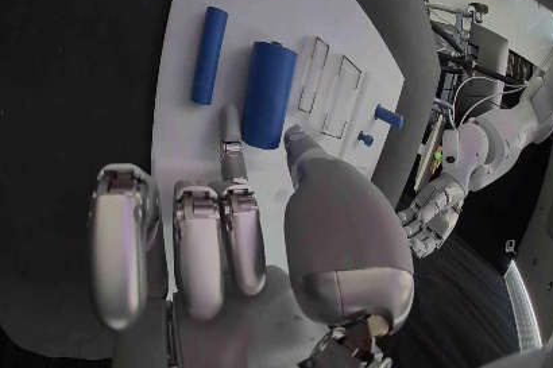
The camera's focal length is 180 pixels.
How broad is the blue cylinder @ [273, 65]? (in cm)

Approximately 2.9 cm.

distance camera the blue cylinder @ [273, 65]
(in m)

Approximately 0.109 m.

